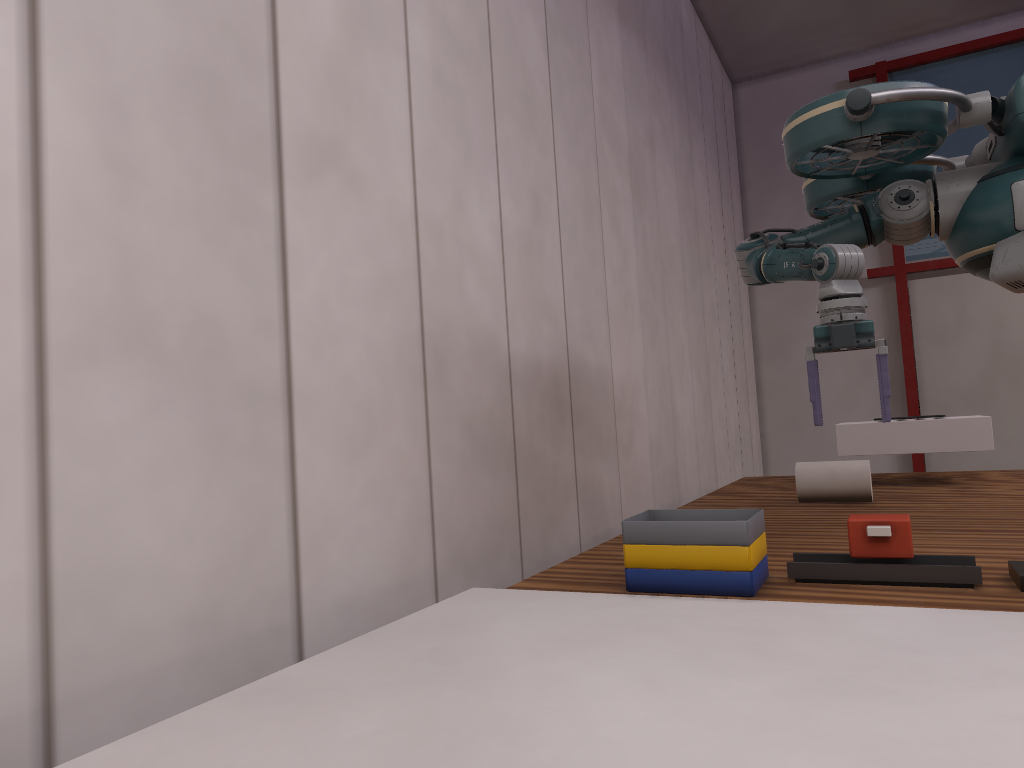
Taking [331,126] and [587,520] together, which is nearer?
[331,126]

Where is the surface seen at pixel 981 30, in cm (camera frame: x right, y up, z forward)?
(231.7, 174.5, 369.9)

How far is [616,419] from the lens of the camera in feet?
6.540

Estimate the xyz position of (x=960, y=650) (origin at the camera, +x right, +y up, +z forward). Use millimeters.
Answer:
(386, -229, 644)

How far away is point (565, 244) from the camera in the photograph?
1.770 metres

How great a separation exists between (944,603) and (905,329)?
3.196 meters

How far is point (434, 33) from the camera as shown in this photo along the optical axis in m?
1.303

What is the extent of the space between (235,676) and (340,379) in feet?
1.254

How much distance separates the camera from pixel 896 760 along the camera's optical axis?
0.450 m

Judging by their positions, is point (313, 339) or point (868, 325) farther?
point (868, 325)

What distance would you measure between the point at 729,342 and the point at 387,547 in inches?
109.39

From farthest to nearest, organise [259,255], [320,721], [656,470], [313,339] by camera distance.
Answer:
[656,470] > [313,339] > [259,255] > [320,721]

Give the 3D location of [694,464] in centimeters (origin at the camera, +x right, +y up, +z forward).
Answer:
(66.3, -29.2, 272.2)

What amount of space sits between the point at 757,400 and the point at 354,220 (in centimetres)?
346.5

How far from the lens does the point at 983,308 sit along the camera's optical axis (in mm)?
3593

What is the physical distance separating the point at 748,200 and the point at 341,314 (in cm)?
364.4

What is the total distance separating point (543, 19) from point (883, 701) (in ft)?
5.404

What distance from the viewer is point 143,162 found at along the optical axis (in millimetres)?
758

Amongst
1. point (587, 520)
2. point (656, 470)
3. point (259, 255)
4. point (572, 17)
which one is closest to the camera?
point (259, 255)

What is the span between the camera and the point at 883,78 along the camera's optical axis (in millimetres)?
3800

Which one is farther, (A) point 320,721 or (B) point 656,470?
(B) point 656,470

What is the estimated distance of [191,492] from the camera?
777 millimetres

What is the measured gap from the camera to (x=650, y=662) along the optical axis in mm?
663
